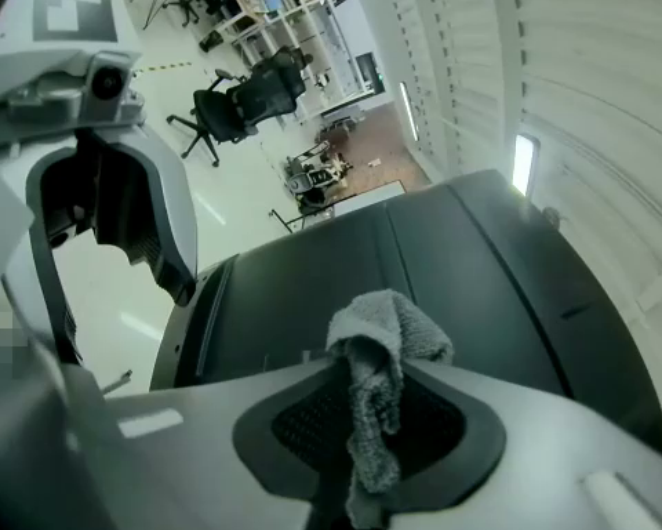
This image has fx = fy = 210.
Of the two, the point at (508, 102) and the point at (504, 129), which is closest to the camera? Tell me briefly.
That's the point at (508, 102).
Can you estimate how far the point at (504, 129) is from the point at (447, 204), in meters? Tell me briefly.
Somewhere around 1.969 metres.
Depth to the point at (282, 287), please. Answer in meters. Tell me briefly.
Depth: 0.337 metres.
The point at (323, 370) — depth, in meters? Tell me briefly.
Estimated at 0.087 metres.
farther from camera: the point at (530, 258) than the point at (447, 204)?
No.
